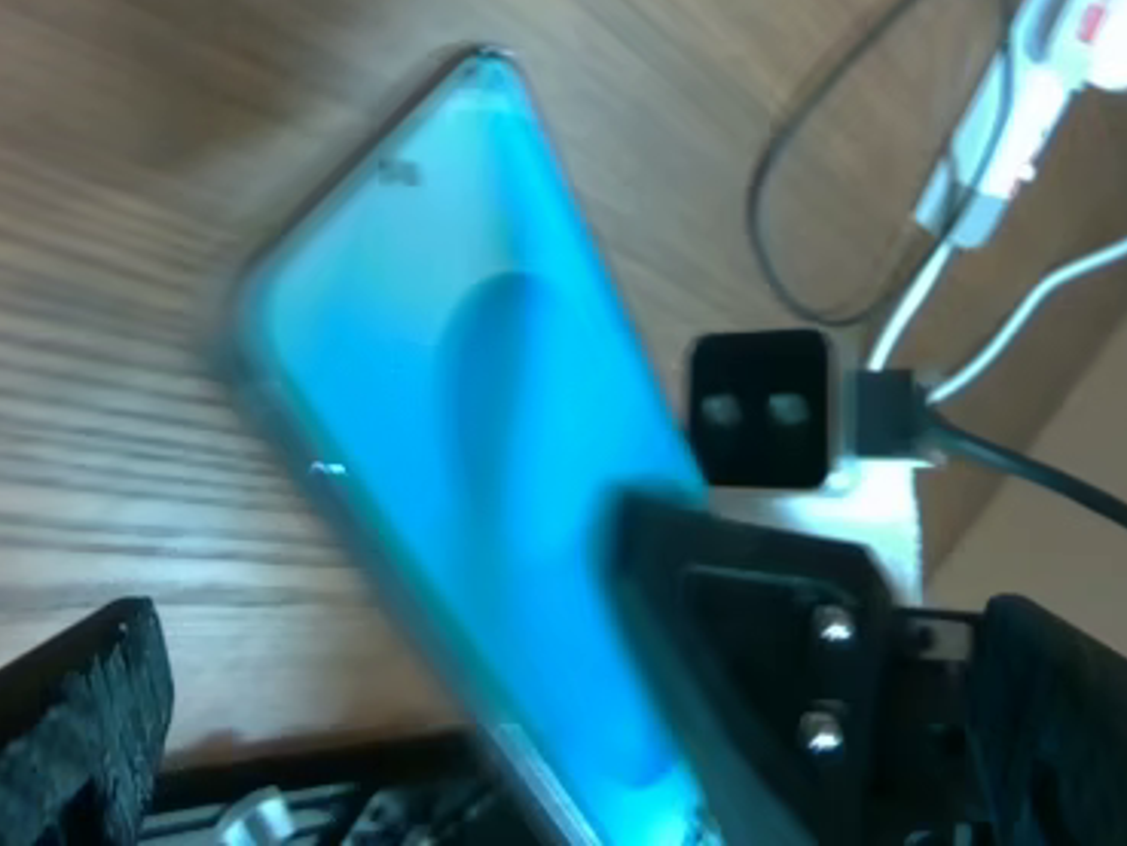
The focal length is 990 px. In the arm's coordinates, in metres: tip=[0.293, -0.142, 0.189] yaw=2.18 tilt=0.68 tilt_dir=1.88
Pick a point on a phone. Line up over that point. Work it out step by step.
Phone: pixel (441, 371)
Going straight down, the gripper lands at: (32, 18)
Gap right in the picture ≈ 0.017 m
Gap up in the picture ≈ -0.011 m
Picture right, in the arm's axes = (cos(yaw), sin(yaw)) = (cos(2.18), sin(2.18)) = (-0.572, 0.820)
Picture up, in the arm's axes = (-sin(yaw), cos(yaw)) = (-0.820, -0.572)
Move = gap right × picture right + gap up × picture up = 0.017 × (-0.572, 0.820) + (-0.011) × (-0.820, -0.572) = (-0.001, 0.020) m
Target = tip + move = (0.293, -0.142) + (-0.001, 0.020) = (0.292, -0.122) m
Length of the move = √((-0.001)² + 0.020²) = 0.02002 m
Lined up before the move (within 0.02 m)? 0.02002 ≥ 0.02, so no
